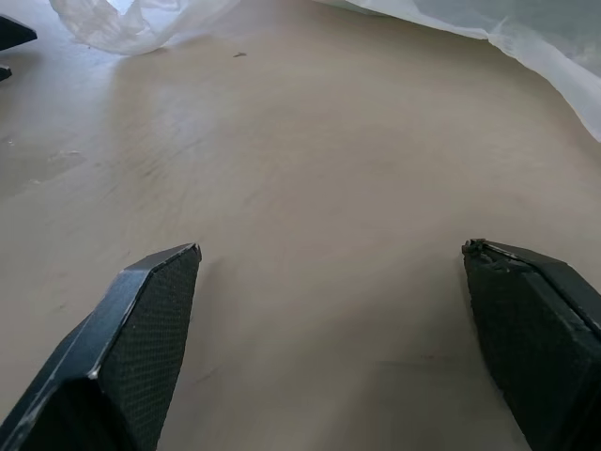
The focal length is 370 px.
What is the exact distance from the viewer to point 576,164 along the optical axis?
4.90 inches

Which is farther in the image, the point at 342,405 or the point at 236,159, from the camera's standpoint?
the point at 236,159

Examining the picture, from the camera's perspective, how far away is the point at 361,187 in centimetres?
13.0

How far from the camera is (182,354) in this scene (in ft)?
0.299

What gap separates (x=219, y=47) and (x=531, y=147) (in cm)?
18.4

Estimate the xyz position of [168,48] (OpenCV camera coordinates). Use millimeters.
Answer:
(-82, -114, 237)

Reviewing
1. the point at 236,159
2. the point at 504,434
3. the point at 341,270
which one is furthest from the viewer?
the point at 236,159

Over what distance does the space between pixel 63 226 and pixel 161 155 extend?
48 mm

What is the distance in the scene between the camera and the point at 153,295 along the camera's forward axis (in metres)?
0.072

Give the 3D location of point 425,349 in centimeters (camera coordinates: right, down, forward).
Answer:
(3.2, 3.0, 9.0)

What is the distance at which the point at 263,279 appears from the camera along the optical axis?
0.355 feet

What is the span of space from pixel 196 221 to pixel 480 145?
0.107 metres

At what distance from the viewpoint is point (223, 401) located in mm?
85

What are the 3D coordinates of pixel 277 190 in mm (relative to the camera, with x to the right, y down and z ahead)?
(-7, -13, 134)

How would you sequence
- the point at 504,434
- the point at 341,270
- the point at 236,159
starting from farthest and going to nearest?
the point at 236,159, the point at 341,270, the point at 504,434

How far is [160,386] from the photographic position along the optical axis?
0.071 metres

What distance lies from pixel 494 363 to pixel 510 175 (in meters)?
0.071

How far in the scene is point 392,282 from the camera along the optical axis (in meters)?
0.102

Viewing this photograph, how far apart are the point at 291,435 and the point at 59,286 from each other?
8.5cm

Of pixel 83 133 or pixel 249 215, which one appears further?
pixel 83 133

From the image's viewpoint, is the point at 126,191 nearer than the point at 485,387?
No

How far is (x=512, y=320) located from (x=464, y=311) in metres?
0.022

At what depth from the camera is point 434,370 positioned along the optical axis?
86mm
